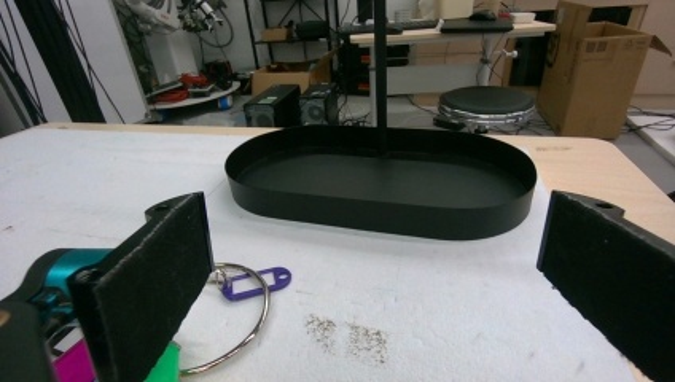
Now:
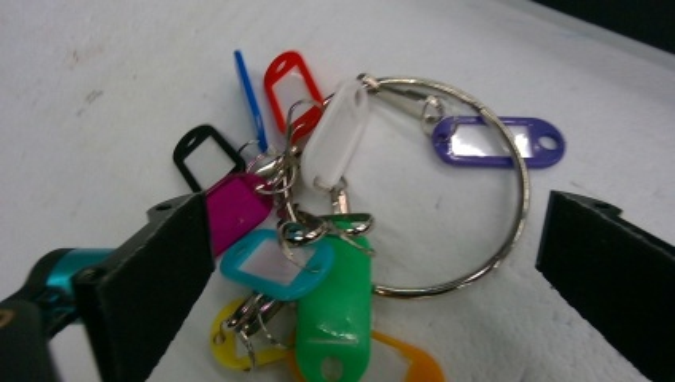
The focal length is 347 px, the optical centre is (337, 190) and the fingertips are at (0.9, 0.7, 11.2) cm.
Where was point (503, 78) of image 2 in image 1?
[261, 253]
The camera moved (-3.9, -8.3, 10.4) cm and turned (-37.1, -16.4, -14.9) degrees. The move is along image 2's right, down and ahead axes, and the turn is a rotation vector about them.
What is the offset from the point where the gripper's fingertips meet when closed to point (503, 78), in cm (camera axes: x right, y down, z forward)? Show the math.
In image 1: (261, 253)
Lens distortion: small
Without the rotation = (261, 253) rotated by (37.1, 16.4, 14.9) degrees = (379, 6)
Disparity in x = 379 − 503 = -124 px
Pixels from centre = 379 − 337 = 42 px
Depth = (focal length × move right − pixels from centre × move ahead) / disparity = (347 × (-3.9) − 42 × 10.4) / (-124) = (-1353.3 − 436.8) / (-124) = -1790.1 / (-124) = 14.4 cm
Right of the camera = (x − centre x) × depth / focal length = (503 − 337) × 14.4 / 347 = 6.9 cm
Down from the camera = (y − centre y) × depth / focal length = (78 − 190) × 14.4 / 347 = -4.6 cm
Offset = (right, down, depth) − fingertips = (6.9, -4.6, 14.4) − (0.9, 0.7, 11.2) = (6.0, -5.3, 3.2) cm
Would closing now pinch that exact spot? no
